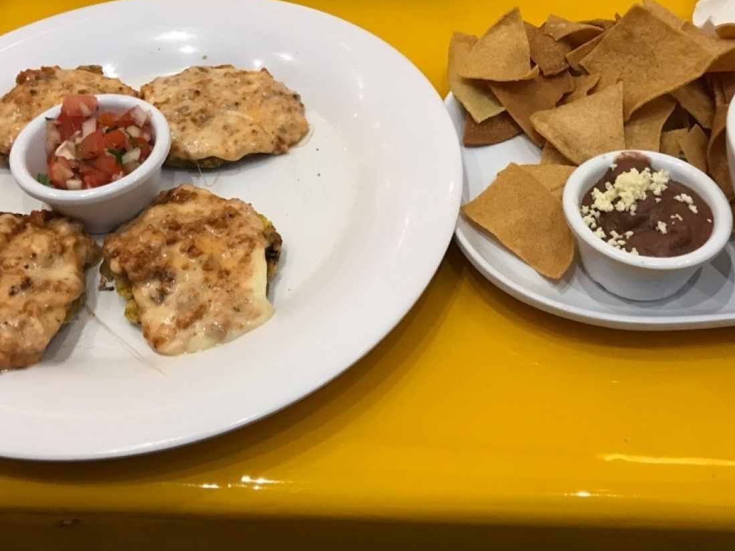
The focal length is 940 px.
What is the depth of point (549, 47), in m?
0.533
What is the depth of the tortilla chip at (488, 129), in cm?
51.1
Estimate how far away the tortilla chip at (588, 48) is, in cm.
53.4
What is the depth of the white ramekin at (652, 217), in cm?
42.9
